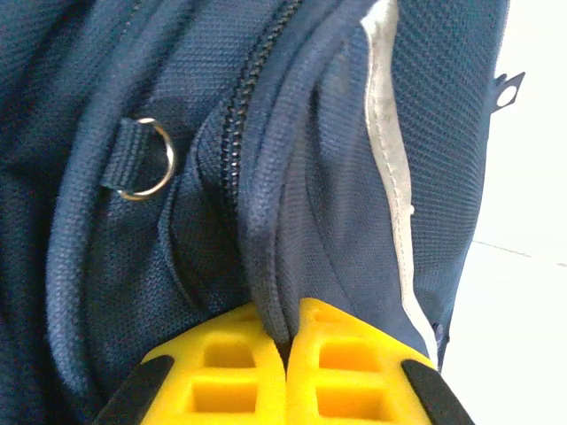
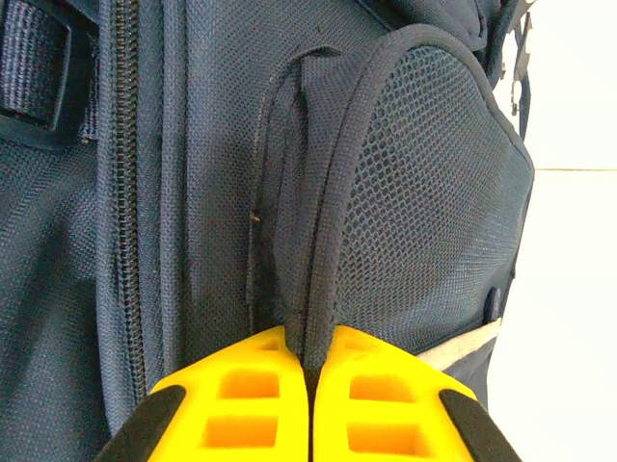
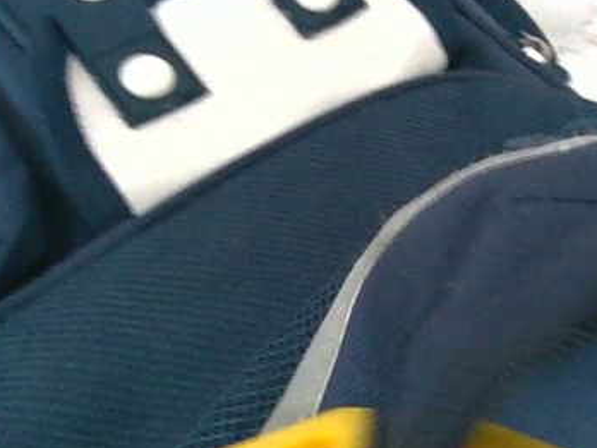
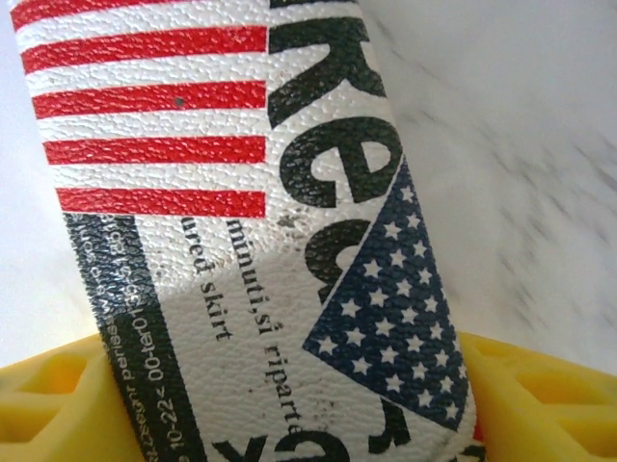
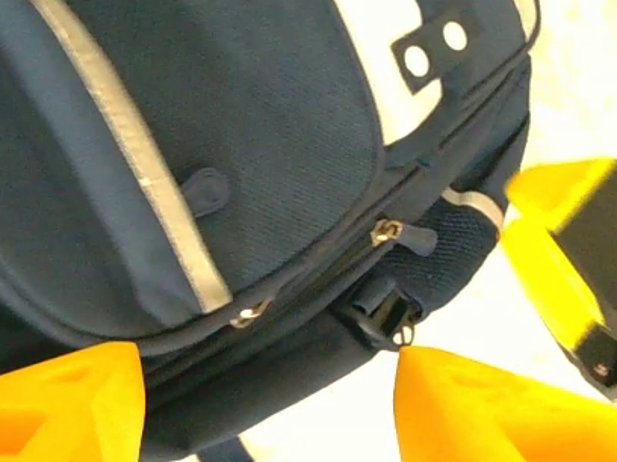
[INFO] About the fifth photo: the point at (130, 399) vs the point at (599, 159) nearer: The point at (130, 399).
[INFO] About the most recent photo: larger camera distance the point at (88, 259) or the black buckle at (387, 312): The black buckle at (387, 312).
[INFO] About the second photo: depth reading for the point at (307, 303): 0.08 meters.
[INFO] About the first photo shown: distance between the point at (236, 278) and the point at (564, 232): 0.71 meters.
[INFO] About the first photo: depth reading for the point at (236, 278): 0.08 meters.
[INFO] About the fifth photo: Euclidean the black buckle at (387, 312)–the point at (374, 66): 0.10 meters.
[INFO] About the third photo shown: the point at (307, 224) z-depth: 0.17 meters.
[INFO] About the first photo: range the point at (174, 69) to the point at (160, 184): 0.02 meters.
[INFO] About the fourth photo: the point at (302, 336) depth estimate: 0.06 meters.
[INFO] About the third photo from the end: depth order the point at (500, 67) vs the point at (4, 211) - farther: The point at (500, 67).
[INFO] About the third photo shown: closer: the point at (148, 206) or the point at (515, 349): The point at (515, 349).
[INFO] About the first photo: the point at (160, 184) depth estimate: 0.07 meters.
